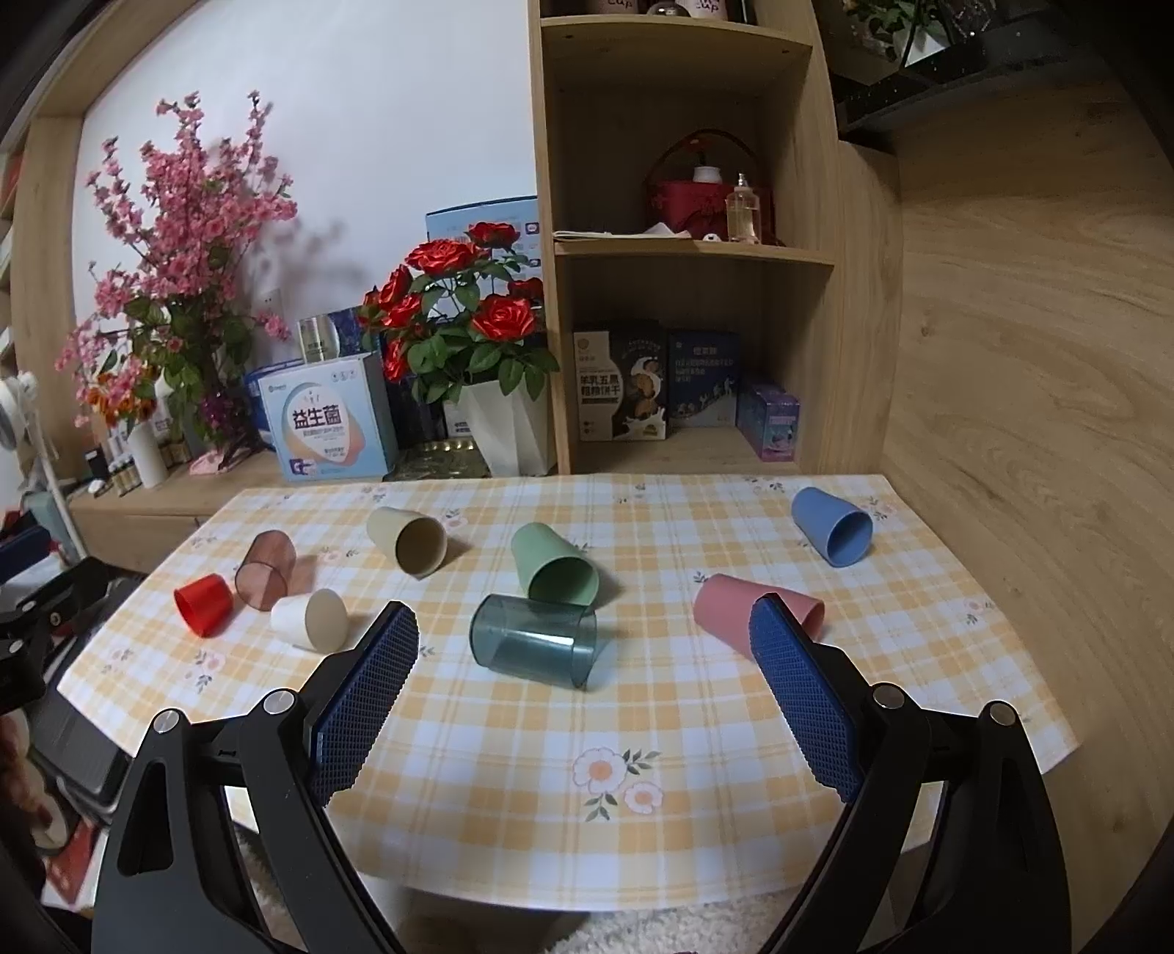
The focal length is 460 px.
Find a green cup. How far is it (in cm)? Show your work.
Position in the image: (544, 551)
Edges: (515, 560), (594, 567)
Apparent span = sqrt((594 - 515)^2 + (567 - 560)^2) = 79 px
True span: about 7.8 cm
Depth = focal length * true span / apparent span = 460 * 7.8 / 79 = 45.4 cm
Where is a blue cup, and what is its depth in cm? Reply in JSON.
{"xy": [825, 514], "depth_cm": 46.9}
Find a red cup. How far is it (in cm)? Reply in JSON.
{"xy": [205, 601], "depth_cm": 39.2}
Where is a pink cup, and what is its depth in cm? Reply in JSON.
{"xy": [723, 604], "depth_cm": 36.9}
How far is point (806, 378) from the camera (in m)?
0.70
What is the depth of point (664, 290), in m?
0.89
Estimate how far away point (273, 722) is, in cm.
6.2
